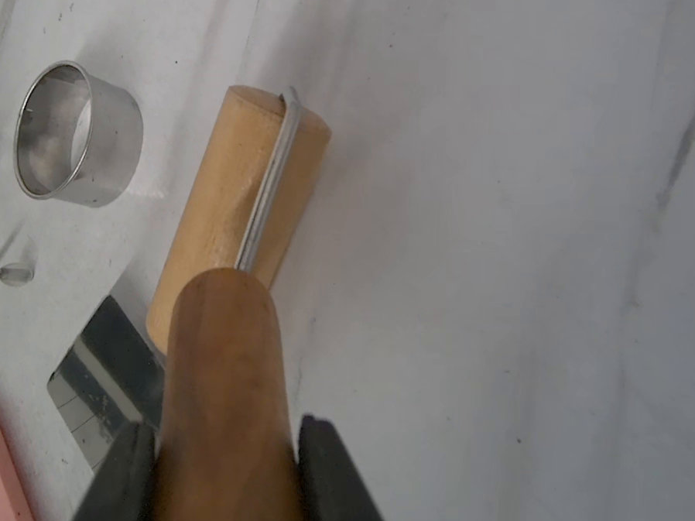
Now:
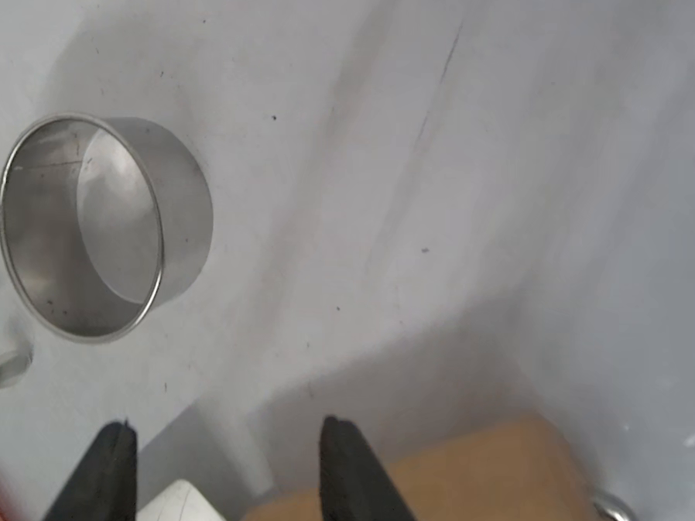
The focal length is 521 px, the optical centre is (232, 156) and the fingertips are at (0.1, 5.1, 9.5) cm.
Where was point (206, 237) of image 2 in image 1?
[137, 145]
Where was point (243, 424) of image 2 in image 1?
[153, 271]
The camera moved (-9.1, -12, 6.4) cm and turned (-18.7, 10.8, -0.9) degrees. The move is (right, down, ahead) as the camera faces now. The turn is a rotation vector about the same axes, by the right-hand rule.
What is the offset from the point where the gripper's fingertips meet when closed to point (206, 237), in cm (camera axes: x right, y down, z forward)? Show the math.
In image 1: (137, 145)
Lens distortion: small
Corrected for the turn = (137, 145) rotated by (18.7, -10.8, 0.9) degrees = (21, -42)
Disparity in y = -42 − 237 = -279 px
Pixels from centre = -42 − 156 = -198 px
Depth = (focal length × move down − pixels from centre × move ahead) ÷ disparity = (521 × (-12) − (-198) × 6.4) ÷ (-279) = (-6252 − (-1267.2)) ÷ (-279) = -4984.8 ÷ (-279) = 17.9 cm
Right of the camera ≈ -0.9 cm
Down from the camera ≈ 2.6 cm
Offset = (right, down, depth) − fingertips = (-0.9, 2.6, 17.9) − (0.1, 5.1, 9.5) = (-1.0, -2.5, 8.4) cm
Between the fingers? no
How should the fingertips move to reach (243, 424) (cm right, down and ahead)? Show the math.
In image 1: (153, 271)
Lens distortion: small
Corrected for the turn = (153, 271) rotated by (18.7, -10.8, 0.9) degrees = (49, 98)
Disparity in y = 98 − 424 = -326 px
Pixels from centre = 98 − 156 = -58 px
Depth = (focal length × move down − pixels from centre × move ahead) ÷ disparity = (521 × (-12) − (-58) × 6.4) ÷ (-326) = (-6252 − (-371.2)) ÷ (-326) = -5880.8 ÷ (-326) = 18.0 cm
Right of the camera ≈ 0.4 cm
Down from the camera ≈ 8.6 cm
Offset = (right, down, depth) − fingertips = (0.4, 8.6, 18.0) − (0.1, 5.1, 9.5) = (0.3, 3.5, 8.5) cm
Between the fingers? no
